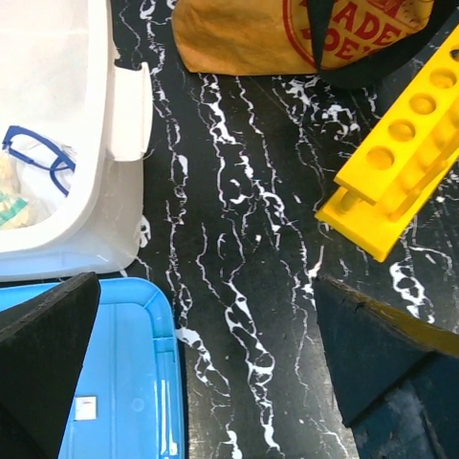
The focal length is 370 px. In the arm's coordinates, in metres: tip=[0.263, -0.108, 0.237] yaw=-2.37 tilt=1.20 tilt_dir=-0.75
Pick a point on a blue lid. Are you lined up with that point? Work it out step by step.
Blue lid: at (125, 415)
Going straight down, the gripper lands at: (234, 329)
Gap right in the image ≈ -0.100 m
Gap up in the image ≈ -0.078 m
Image right, in the arm's axes = (cos(yaw), sin(yaw)) = (cos(-2.37), sin(-2.37)) = (-0.717, -0.697)
Image up, in the arm's axes = (-sin(yaw), cos(yaw)) = (0.697, -0.717)
Move = gap right × image right + gap up × image up = -0.100 × (-0.717, -0.697) + (-0.078) × (0.697, -0.717) = (0.017, 0.126) m
Goal = tip + move = (0.263, -0.108) + (0.017, 0.126) = (0.280, 0.018) m
Length of the move = √(0.017² + 0.126²) = 0.127 m
Lined up (within 0.02 m)? 0.127 ≥ 0.02, so no
